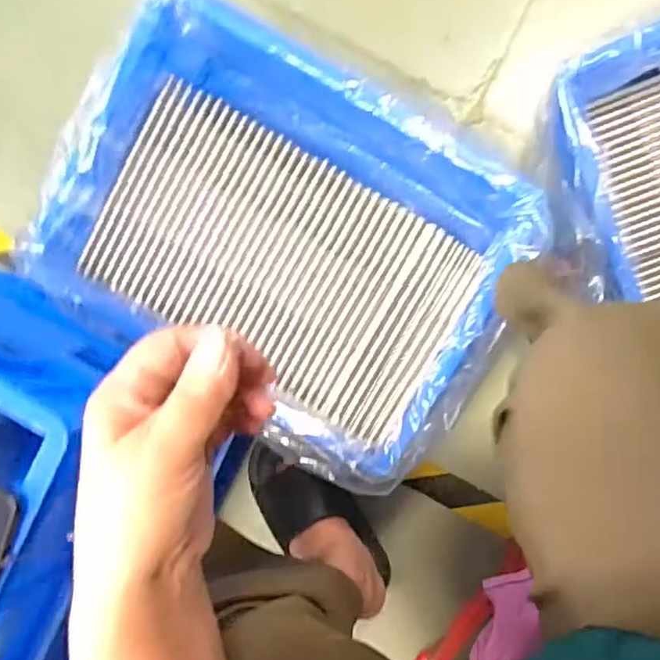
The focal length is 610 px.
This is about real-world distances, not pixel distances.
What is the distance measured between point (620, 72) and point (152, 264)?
0.515m

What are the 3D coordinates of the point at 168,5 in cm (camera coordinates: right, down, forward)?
(-13.6, -28.3, 63.0)

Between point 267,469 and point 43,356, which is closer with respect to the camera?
point 43,356

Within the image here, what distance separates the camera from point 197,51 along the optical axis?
671mm

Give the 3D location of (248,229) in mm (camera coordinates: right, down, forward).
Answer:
(-76, -95, 653)

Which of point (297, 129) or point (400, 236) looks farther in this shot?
point (297, 129)

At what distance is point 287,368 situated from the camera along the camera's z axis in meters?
0.630

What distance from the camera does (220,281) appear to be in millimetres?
654

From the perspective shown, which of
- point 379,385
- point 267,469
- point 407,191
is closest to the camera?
point 379,385

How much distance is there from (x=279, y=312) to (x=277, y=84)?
0.240 m

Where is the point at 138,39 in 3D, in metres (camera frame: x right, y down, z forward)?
(-0.162, -0.252, 0.627)

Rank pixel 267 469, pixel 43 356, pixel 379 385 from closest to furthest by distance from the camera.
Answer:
pixel 43 356 < pixel 379 385 < pixel 267 469

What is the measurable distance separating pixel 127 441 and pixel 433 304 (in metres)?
0.390

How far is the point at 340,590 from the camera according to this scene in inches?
20.71

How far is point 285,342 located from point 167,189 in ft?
0.618

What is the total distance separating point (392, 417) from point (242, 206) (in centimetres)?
25.8

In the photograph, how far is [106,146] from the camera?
25.29 inches

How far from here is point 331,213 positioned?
0.633 m

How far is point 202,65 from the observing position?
2.257ft

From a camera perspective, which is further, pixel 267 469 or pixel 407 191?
pixel 267 469

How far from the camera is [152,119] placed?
0.671m

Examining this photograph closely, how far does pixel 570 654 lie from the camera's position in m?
0.316

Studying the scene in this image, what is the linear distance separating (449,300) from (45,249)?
0.388 m
